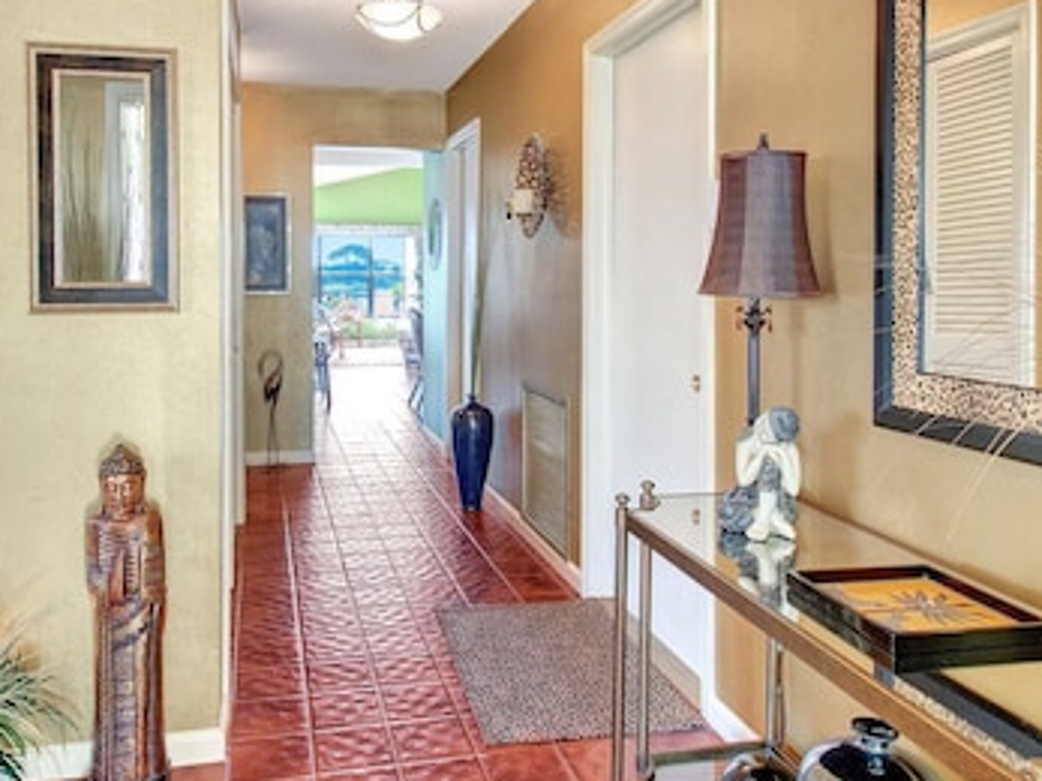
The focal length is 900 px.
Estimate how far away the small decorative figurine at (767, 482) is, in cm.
186.0
